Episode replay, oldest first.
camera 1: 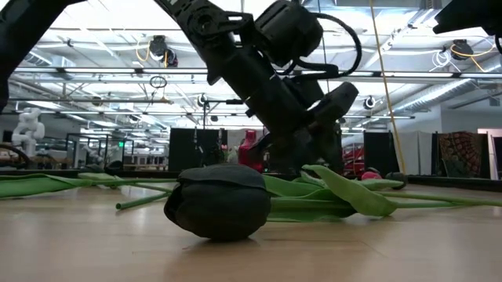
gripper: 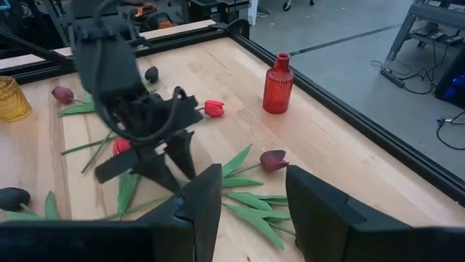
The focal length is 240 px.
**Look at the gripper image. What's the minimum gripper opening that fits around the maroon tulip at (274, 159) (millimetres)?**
43

